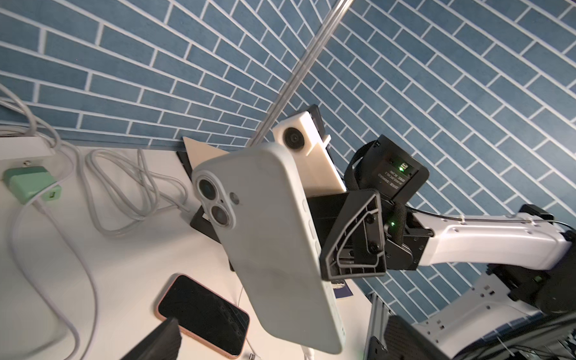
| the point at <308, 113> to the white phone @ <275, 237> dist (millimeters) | 97 |
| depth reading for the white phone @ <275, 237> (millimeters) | 117 |
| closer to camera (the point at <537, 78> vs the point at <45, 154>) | point at <45, 154> |
